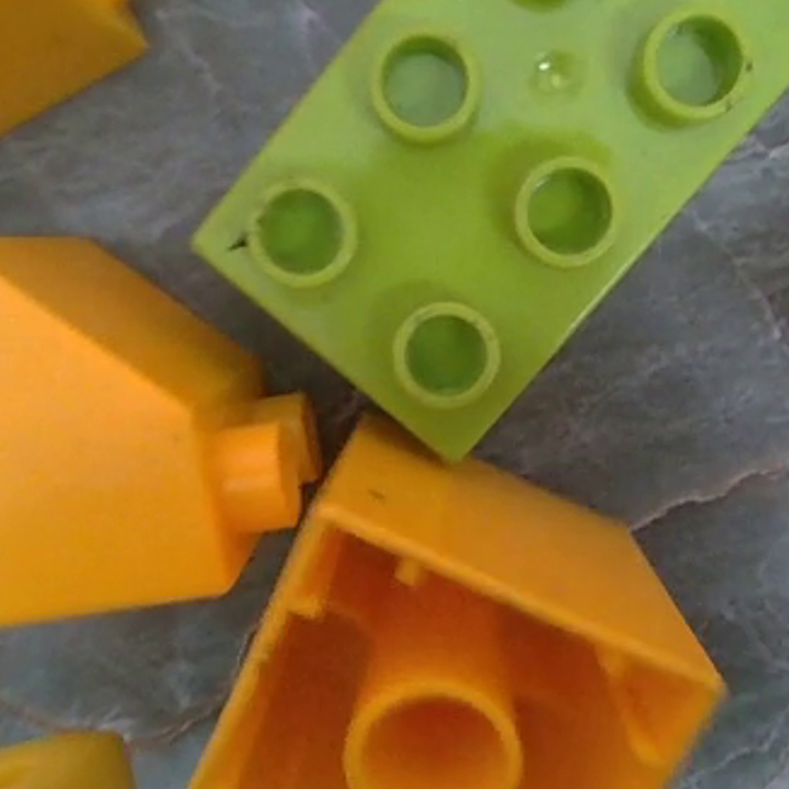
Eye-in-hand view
Q1. Would denying that the hollow orange-yellow brick at <61, 448> is to the right of the lime green brick at <608, 13> be a mistake?
A1. No.

Q2. With y pointing up, when moving the mouse from the lime green brick at <608, 13> to the hollow orange-yellow brick at <61, 448>, is the vertical offset negative or positive?
A2. Negative.

Q3. For an observer opposite the camera and looking at it, does the hollow orange-yellow brick at <61, 448> appear to the left of the lime green brick at <608, 13>?
A3. No.

